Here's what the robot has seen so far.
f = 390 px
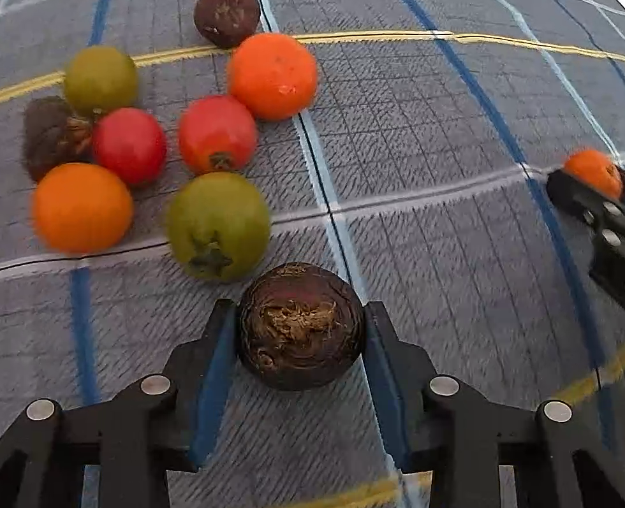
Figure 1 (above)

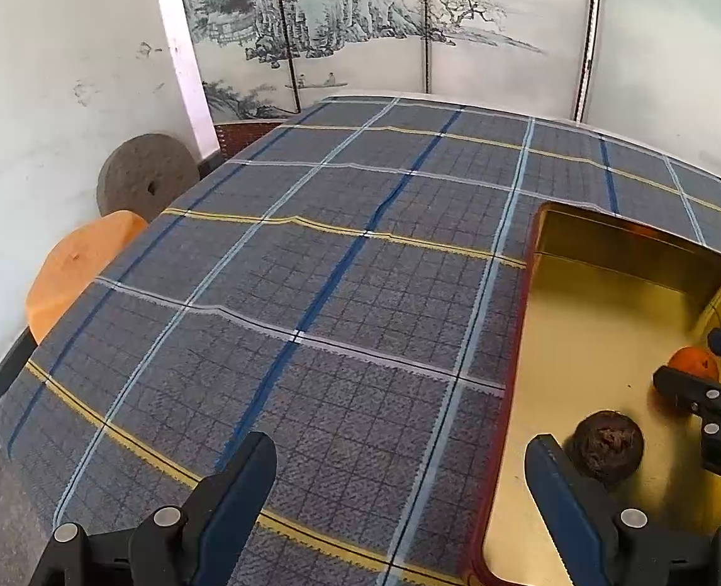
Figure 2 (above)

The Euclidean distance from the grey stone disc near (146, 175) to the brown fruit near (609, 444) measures 1596 mm.
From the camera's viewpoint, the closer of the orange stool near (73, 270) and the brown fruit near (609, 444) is the brown fruit.
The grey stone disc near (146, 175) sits 1300 mm from the camera.
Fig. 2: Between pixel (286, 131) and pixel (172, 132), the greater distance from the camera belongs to pixel (172, 132).
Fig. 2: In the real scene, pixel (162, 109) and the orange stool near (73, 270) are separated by 1052 mm, point to point.
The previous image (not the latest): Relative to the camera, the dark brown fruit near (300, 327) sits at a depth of 104 mm.
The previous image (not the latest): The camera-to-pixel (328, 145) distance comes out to 169 mm.
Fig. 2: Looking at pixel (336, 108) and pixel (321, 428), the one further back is pixel (336, 108).
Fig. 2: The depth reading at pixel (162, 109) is 1347 mm.
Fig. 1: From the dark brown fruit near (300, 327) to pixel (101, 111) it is 121 mm.
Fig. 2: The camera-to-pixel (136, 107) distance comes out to 1238 mm.
